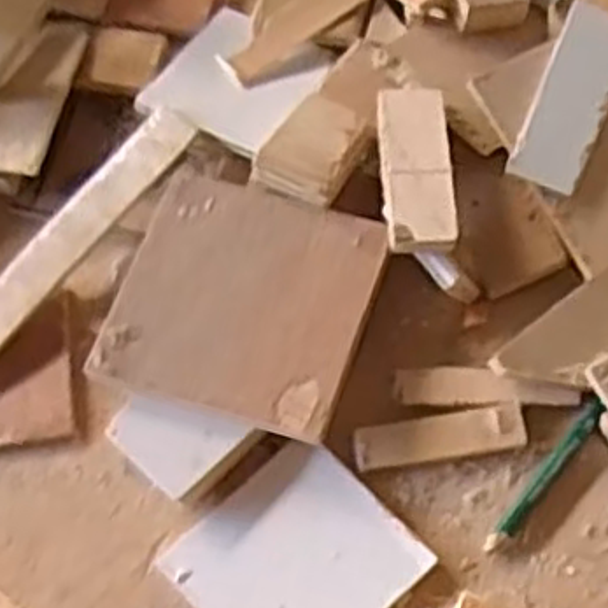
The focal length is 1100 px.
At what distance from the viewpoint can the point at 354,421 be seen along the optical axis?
1.499 ft

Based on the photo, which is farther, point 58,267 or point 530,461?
point 58,267

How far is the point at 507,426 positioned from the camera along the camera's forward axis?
0.444m

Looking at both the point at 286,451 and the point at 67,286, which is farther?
the point at 67,286

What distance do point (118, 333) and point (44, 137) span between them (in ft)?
0.350

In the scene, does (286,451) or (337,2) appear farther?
(337,2)

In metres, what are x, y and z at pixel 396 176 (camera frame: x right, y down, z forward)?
(0.039, -0.053, 0.463)

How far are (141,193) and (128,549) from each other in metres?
0.155

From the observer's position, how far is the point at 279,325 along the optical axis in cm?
45.7

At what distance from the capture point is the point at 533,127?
479 mm

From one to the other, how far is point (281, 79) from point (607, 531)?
0.251 m

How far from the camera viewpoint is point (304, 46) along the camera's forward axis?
1.729 feet

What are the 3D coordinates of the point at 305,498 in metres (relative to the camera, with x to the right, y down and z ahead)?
(0.001, 0.079, 0.442)

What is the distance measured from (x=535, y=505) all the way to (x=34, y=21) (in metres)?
0.318

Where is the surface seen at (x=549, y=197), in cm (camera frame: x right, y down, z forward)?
(10.6, -4.6, 47.3)

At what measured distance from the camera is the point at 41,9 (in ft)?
1.779

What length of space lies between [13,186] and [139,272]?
85 millimetres

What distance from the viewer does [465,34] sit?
51.5 centimetres

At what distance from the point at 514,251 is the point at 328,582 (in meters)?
0.162

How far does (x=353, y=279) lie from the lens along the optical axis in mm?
459

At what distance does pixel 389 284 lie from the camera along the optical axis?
0.474 metres
